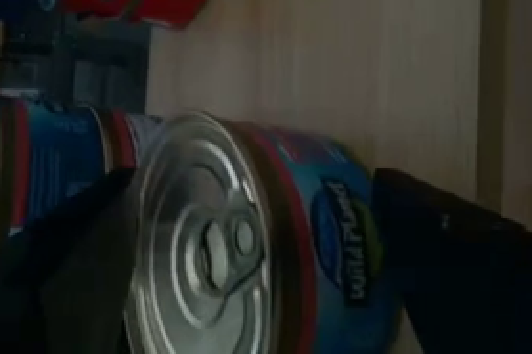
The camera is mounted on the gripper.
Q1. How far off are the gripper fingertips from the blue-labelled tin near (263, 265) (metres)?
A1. 0.015

